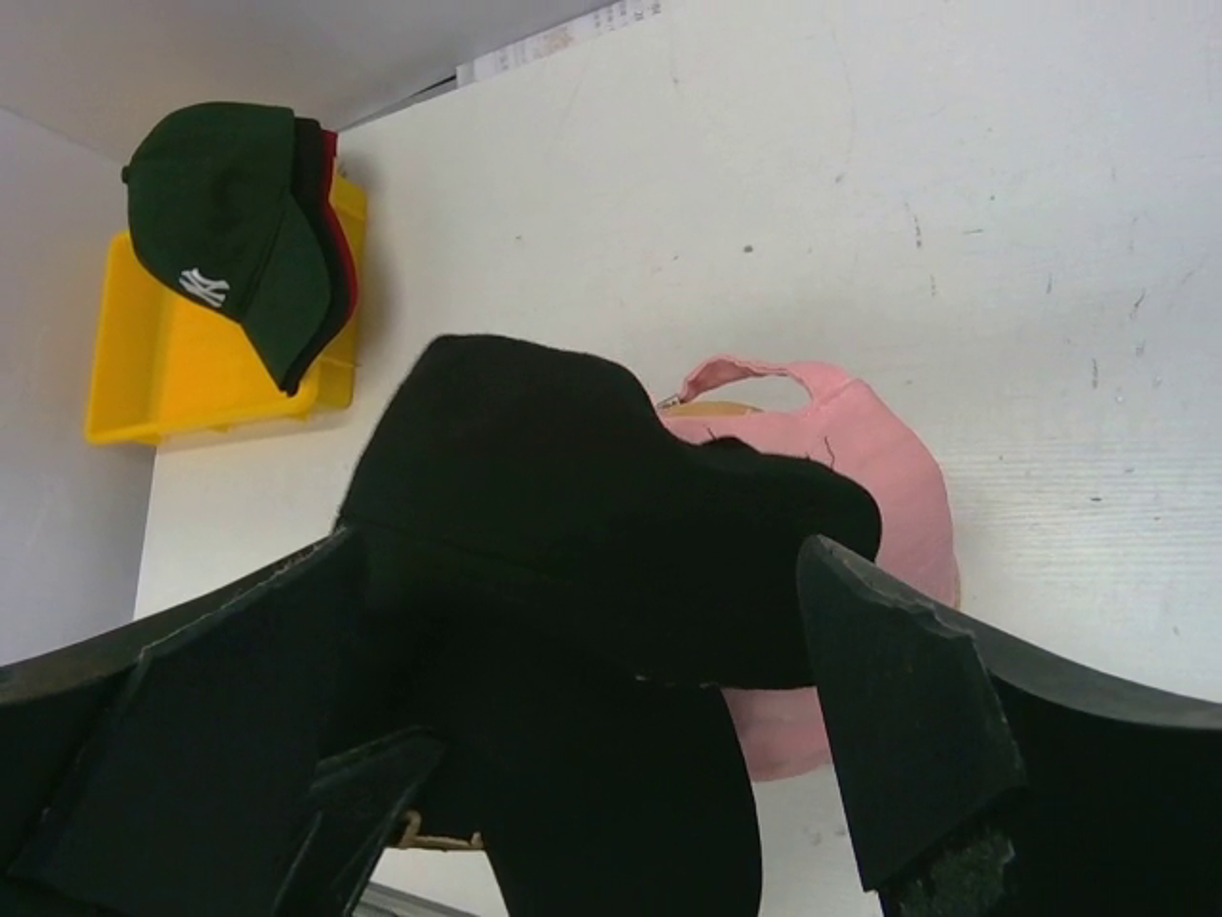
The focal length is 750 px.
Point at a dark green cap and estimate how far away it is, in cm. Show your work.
Position in the image: (218, 224)
Opposite edges: (197, 105), (247, 334)
Span in the image = √((247 - 197)² + (334 - 105)²) = 234 px
True span ≈ 19.0 cm
Distance = focal length · true span / span in the image = 750 · 19.0 / 234 = 60.9 cm
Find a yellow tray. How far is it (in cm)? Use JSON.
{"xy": [176, 367], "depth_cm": 85.7}
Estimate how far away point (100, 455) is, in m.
0.85
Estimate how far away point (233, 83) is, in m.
0.74
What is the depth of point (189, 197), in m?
0.60
